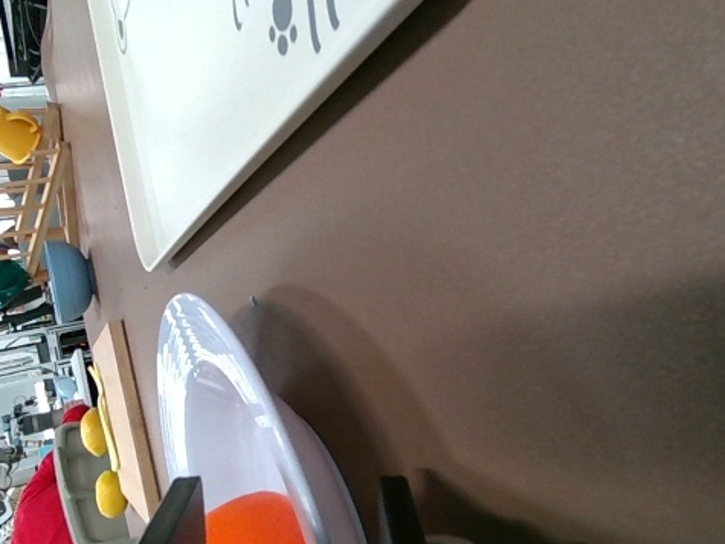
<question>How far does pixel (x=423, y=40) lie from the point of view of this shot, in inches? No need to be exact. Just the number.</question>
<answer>5</answer>
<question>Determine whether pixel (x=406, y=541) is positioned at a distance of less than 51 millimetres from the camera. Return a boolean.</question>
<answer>false</answer>
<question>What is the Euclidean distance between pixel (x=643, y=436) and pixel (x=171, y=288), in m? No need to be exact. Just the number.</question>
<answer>0.35</answer>
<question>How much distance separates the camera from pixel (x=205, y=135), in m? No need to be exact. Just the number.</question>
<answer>0.27</answer>
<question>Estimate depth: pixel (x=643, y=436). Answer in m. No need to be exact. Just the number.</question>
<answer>0.10</answer>
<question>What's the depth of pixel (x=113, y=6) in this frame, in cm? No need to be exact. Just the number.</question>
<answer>41</answer>
